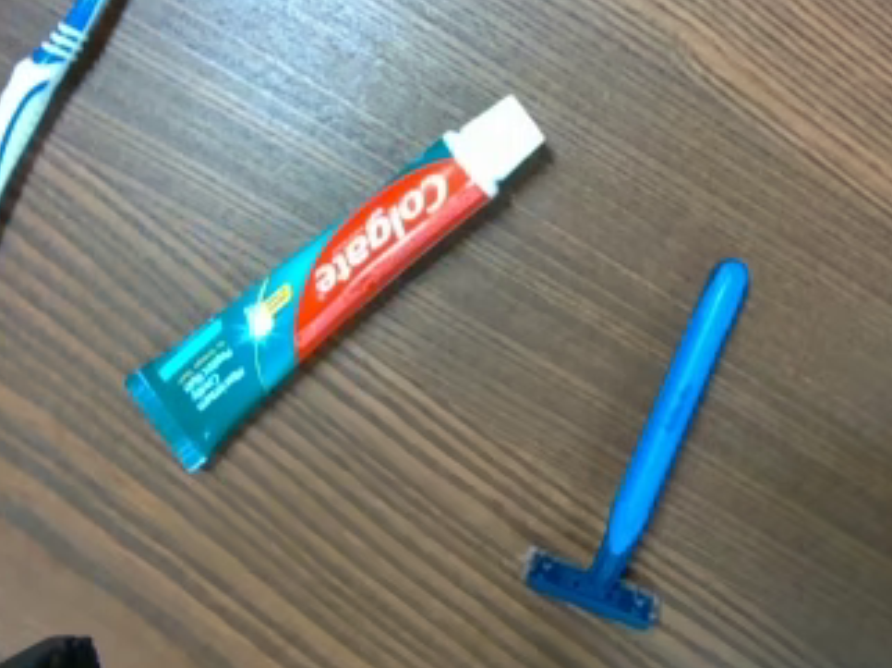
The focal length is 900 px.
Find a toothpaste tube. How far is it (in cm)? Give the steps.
Position in the image: (209, 381)
Endpoints: (157, 426), (541, 134)
Size in the image = sqrt((541 - 157)**2 + (426 - 134)**2) = 482 px
Actual size ~ 14.1 cm
Distance = focal length * actual size / size in the image = 900 * 14.1 / 482 = 26.3 cm
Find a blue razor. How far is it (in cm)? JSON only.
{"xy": [588, 586], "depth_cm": 26.8}
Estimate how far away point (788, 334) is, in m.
0.269
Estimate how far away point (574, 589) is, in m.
0.269
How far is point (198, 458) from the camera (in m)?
0.268
